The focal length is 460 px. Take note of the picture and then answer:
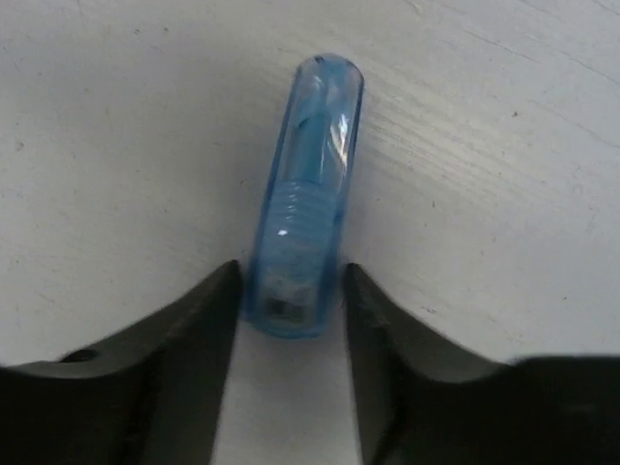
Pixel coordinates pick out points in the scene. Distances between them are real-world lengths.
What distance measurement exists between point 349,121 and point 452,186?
40 mm

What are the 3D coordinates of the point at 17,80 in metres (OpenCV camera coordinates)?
(-0.090, -0.047, 0.139)

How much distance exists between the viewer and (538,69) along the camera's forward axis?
0.137 metres

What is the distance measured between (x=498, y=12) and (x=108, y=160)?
0.416ft

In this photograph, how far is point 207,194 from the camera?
0.478 ft

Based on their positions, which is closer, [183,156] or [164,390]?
[164,390]

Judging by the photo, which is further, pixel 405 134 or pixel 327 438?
pixel 327 438

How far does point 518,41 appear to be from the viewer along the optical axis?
0.444ft

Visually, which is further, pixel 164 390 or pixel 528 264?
pixel 528 264

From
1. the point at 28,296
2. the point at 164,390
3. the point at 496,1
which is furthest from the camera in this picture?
the point at 28,296

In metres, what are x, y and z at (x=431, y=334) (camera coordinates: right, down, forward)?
(0.024, 0.020, 0.091)

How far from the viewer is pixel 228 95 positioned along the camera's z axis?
0.457 ft

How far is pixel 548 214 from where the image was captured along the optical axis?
14.6cm

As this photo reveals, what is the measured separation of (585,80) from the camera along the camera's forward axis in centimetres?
13.7

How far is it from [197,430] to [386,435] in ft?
0.140

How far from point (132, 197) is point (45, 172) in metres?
0.029

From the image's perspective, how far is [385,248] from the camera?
0.149m

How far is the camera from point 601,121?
140 millimetres

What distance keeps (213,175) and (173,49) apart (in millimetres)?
39

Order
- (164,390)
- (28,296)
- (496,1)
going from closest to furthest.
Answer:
(164,390) < (496,1) < (28,296)

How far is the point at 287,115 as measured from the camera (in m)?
0.137

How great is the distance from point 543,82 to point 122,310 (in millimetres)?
152

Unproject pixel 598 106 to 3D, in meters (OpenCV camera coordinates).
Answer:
(0.089, -0.039, 0.139)
